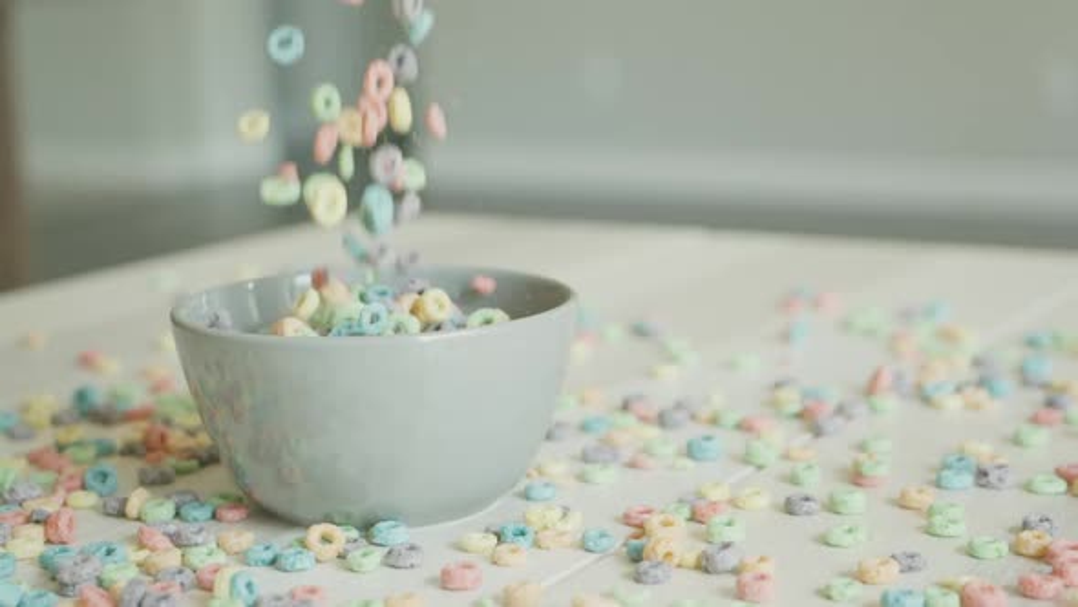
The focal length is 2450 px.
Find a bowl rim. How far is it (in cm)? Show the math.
Position in the image: (366, 339)
Edge pixels: (172, 324), (574, 302)
Apparent size = √((574 − 172)² + (324 − 302)²) = 403 px
Actual size ≈ 14.0 cm
Depth = focal length × actual size / apparent size = 2450 × 14.0 / 403 = 85.1 cm
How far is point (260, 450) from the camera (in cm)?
81.8
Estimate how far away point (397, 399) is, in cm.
80.6
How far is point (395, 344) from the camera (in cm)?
79.9
